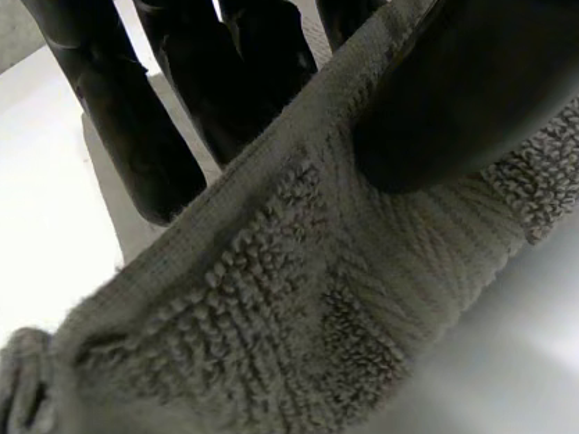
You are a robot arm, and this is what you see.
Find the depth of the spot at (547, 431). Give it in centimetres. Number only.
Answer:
17.4
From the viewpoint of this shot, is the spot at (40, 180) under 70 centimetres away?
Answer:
Yes
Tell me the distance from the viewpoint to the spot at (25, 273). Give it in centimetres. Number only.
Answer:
31.1
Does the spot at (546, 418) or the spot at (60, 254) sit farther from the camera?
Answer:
spot at (60, 254)
